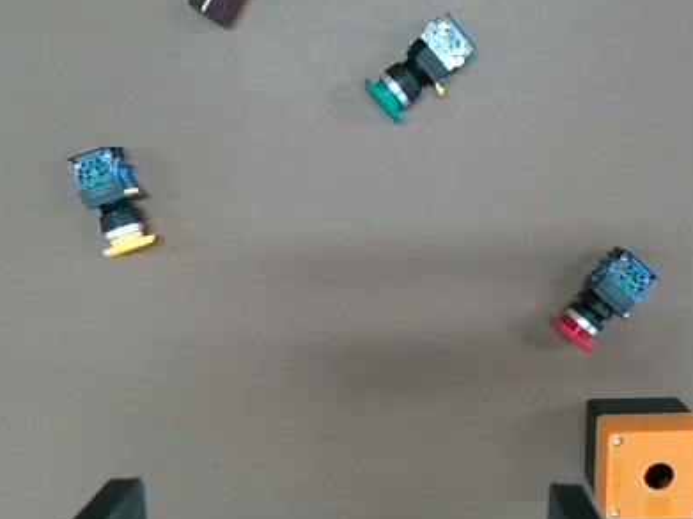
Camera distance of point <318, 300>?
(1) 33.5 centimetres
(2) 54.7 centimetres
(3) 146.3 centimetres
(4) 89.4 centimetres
(2)

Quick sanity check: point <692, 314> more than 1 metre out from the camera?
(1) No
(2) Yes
(1)

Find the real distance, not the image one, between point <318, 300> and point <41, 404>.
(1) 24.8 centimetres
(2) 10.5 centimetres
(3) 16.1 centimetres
(1)

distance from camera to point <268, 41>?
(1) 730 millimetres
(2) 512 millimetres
(2)

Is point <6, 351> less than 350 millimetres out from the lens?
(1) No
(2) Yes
(1)

